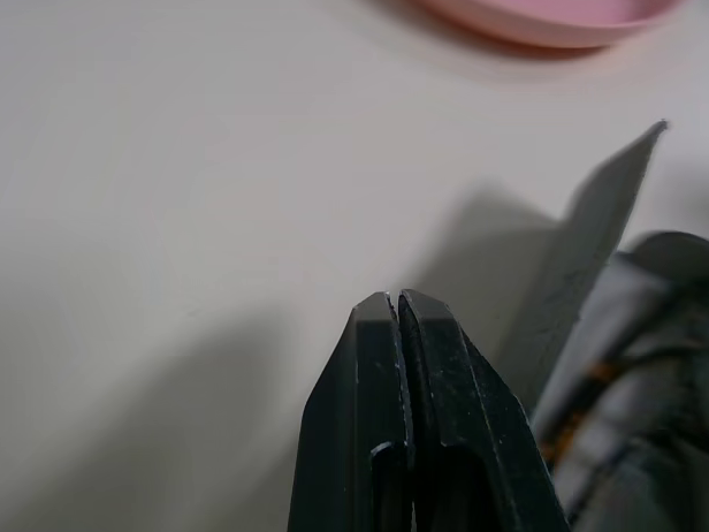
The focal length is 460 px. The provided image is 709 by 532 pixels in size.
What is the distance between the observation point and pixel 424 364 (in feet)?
0.223

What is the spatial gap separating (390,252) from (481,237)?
3.6cm

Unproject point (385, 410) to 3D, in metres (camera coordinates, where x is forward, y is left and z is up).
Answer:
(0.062, -0.004, -0.020)

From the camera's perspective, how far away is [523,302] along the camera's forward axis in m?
0.158

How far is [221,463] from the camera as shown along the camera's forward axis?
4.61 inches

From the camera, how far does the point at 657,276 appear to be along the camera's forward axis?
0.162 m

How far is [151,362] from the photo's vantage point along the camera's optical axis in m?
0.128

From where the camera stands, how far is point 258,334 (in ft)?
0.450

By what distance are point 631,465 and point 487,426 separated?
0.103 meters

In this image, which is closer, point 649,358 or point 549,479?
point 549,479

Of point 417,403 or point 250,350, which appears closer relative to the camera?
point 417,403

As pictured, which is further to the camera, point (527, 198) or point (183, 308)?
point (527, 198)

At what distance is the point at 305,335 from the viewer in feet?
0.457

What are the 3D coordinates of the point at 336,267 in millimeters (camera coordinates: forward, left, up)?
(154, 6, -1)

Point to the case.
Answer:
(594, 234)

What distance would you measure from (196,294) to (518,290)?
0.109m

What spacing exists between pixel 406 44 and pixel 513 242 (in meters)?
0.119

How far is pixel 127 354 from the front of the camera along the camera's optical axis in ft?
0.423
